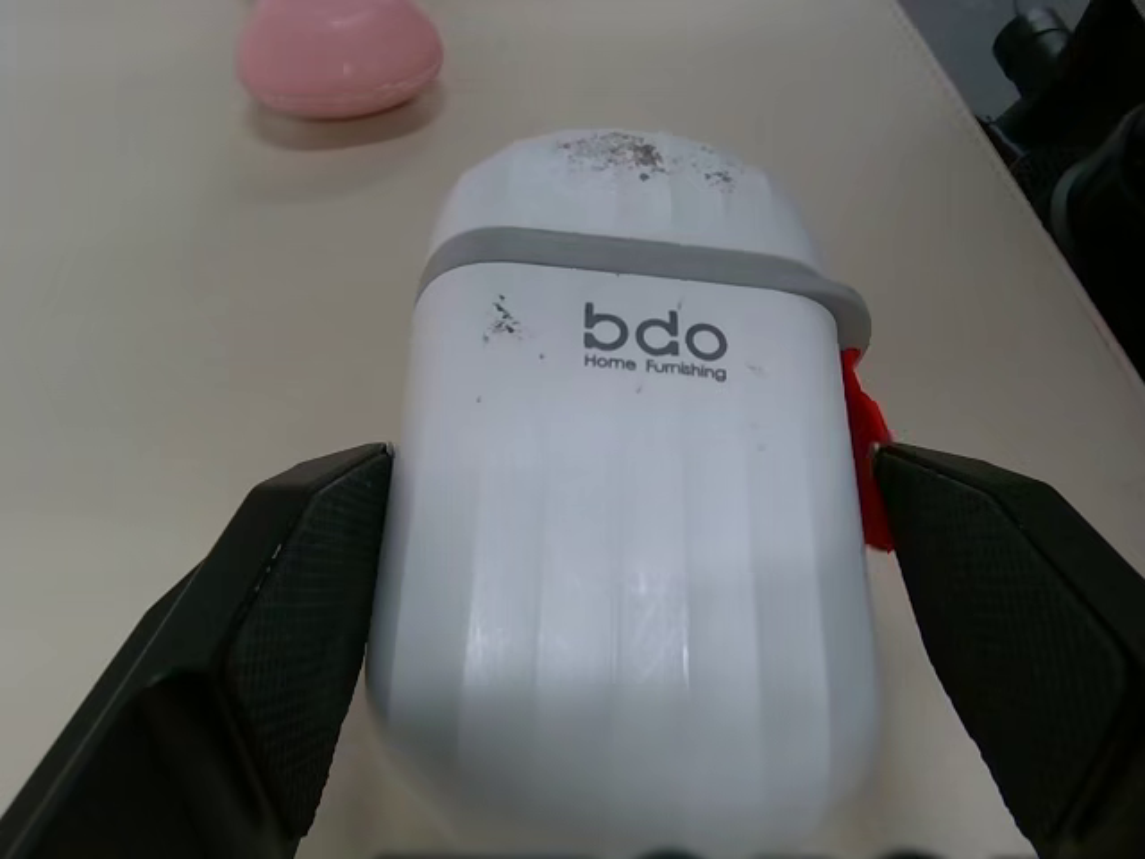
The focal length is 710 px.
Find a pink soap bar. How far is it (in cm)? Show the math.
Position in the image: (315, 58)
Opposite edges: (238, 59), (442, 59)
Apparent size = 442 - 238 = 204 px
Real size ≈ 5.6 cm
Depth = focal length × real size / apparent size = 710 × 5.6 / 204 = 19.5 cm
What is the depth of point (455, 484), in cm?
8.2
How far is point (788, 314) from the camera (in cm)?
9.4
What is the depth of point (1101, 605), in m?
0.060
